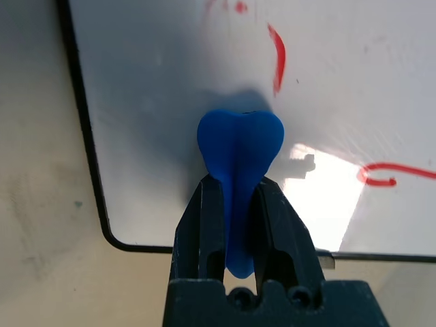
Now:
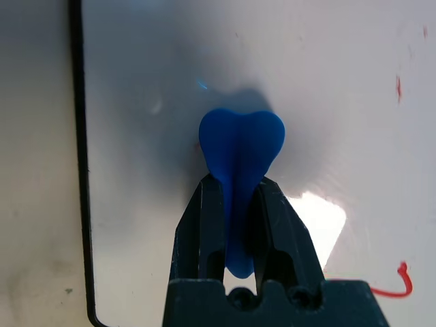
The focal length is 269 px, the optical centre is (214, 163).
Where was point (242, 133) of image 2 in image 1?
moved
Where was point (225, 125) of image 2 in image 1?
moved
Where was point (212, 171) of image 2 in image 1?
on the gripper
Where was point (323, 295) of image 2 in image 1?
on the gripper
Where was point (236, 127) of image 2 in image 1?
moved
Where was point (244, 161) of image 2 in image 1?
moved
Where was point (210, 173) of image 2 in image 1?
on the gripper
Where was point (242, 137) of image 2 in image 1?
moved
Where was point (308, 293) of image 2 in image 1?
on the gripper
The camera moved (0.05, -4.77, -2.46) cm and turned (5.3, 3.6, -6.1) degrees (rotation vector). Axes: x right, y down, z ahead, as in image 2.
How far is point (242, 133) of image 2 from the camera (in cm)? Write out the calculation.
In image 1: it moved, so can't triangulate
Estimated depth ≈ 10.8 cm
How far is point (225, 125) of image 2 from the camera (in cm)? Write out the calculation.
In image 1: it moved, so can't triangulate
Estimated depth ≈ 10.9 cm
